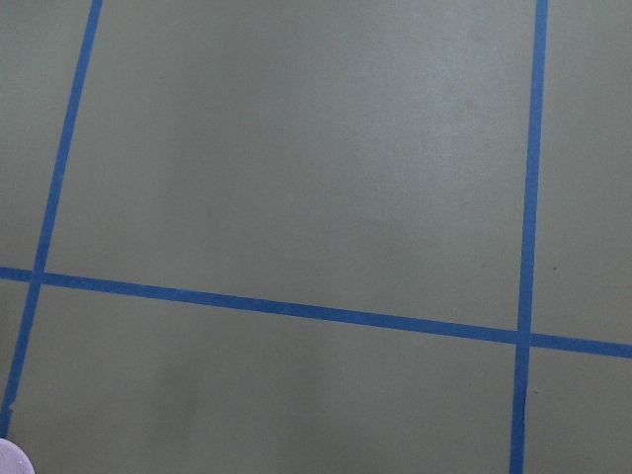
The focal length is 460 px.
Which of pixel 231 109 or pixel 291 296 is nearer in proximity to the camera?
pixel 291 296

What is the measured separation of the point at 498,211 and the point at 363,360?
0.527 feet

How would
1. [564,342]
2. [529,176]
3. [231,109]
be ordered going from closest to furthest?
[564,342]
[529,176]
[231,109]

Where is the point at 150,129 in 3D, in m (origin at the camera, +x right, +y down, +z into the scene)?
(-0.144, -0.092, 0.396)

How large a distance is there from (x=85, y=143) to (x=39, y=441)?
0.246m

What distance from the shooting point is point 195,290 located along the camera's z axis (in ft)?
1.211

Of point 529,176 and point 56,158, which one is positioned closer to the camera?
point 529,176

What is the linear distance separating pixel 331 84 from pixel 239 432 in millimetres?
294

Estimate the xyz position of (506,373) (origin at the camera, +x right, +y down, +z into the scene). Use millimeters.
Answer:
(144, 105, 346)

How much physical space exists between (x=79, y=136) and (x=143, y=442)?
0.858ft

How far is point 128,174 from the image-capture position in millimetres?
389

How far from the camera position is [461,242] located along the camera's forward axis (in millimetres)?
365

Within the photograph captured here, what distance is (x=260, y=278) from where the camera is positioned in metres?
0.368

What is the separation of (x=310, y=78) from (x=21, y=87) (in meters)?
0.262

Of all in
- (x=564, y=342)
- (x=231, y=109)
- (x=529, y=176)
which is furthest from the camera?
(x=231, y=109)

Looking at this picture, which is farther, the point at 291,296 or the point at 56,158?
the point at 56,158

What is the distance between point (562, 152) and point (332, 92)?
0.645ft

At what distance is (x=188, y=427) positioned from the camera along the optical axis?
35.1cm

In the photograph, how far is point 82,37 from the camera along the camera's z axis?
0.415m

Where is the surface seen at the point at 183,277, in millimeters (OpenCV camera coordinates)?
(-108, 35, 371)

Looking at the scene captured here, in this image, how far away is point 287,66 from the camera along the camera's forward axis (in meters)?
0.399

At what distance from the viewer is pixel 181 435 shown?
1.148ft

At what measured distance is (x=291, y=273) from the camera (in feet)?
1.206
